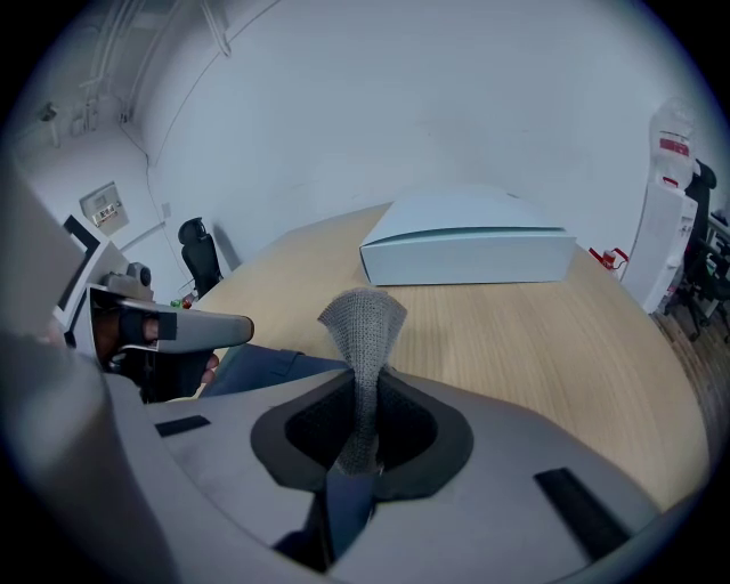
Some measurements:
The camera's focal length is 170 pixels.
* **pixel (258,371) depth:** 5.6 inches.
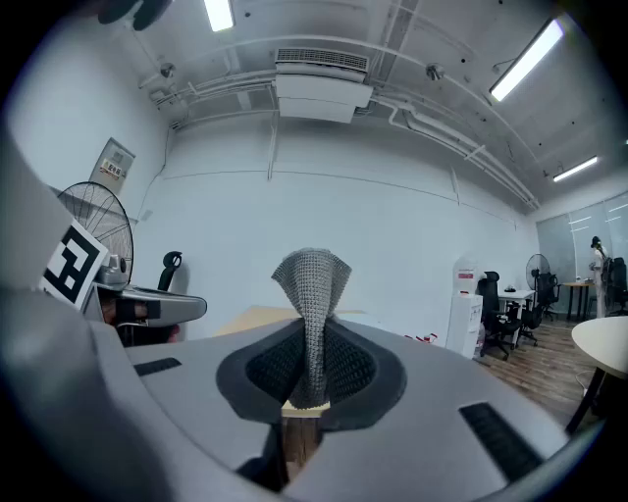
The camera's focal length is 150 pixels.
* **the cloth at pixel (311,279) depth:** 4.0 inches.
